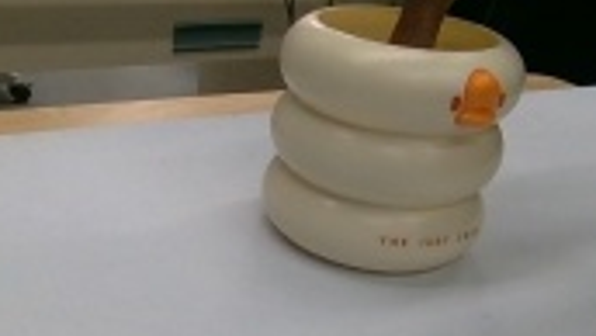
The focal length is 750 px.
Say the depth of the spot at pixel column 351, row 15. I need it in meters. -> 0.37 meters
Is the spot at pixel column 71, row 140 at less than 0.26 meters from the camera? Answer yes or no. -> no
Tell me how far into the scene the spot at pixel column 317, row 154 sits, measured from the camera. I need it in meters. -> 0.32 meters
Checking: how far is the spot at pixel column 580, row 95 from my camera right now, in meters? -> 0.65 meters
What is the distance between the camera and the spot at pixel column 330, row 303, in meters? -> 0.31 meters
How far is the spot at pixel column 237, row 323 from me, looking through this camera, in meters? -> 0.29 meters
